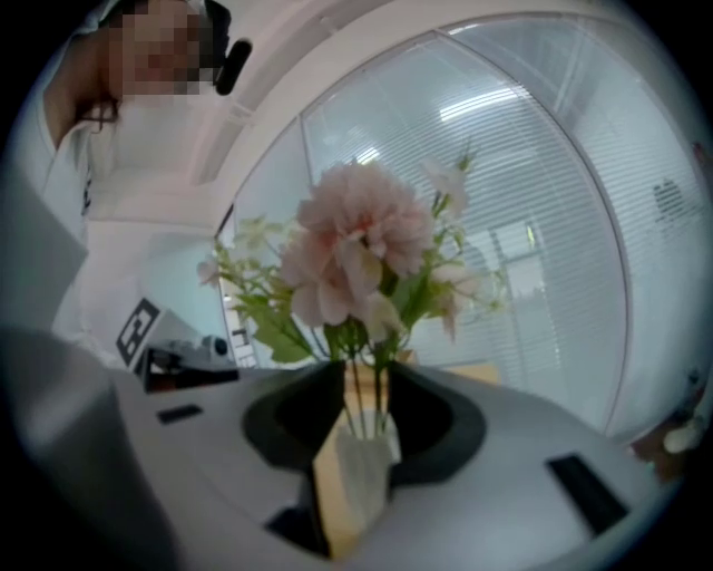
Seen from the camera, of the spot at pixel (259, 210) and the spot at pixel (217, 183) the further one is the spot at pixel (217, 183).
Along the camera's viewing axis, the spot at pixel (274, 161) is 1.01 m out.
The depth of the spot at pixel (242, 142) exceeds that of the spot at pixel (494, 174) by 1.03 m.
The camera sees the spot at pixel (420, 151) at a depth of 0.52 m.
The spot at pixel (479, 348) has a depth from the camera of 0.46 m.
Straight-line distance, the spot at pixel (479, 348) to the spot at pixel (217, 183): 3.39 m.
